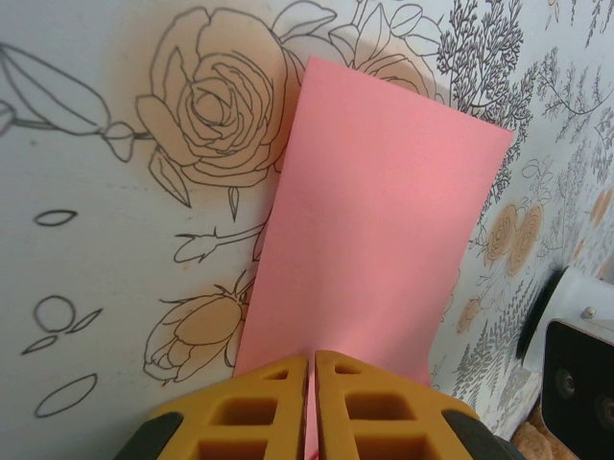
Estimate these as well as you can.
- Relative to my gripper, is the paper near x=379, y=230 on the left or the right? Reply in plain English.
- With respect to the fingers, the paper near x=379, y=230 is located on the right.
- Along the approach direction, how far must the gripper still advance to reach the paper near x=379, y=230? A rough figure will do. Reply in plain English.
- The approach depth from the fingertips to the paper near x=379, y=230 is about 1 centimeter.
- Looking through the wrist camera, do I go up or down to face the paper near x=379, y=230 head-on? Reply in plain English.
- For the fingers to point right at the paper near x=379, y=230, the wrist-cam view says move up.
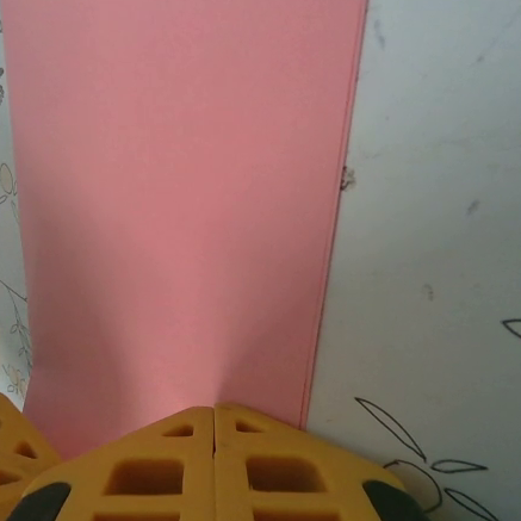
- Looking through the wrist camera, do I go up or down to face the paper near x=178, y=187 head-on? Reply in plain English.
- For the fingers to point right at the paper near x=178, y=187, the wrist-cam view says move up.
